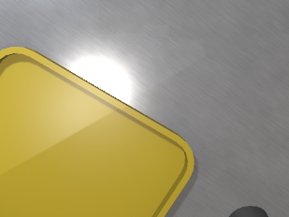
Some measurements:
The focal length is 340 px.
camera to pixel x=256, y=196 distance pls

44.5 cm

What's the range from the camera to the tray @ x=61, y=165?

41.2 cm

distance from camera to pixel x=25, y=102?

39.6 cm

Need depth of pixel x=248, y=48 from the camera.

41.5 cm

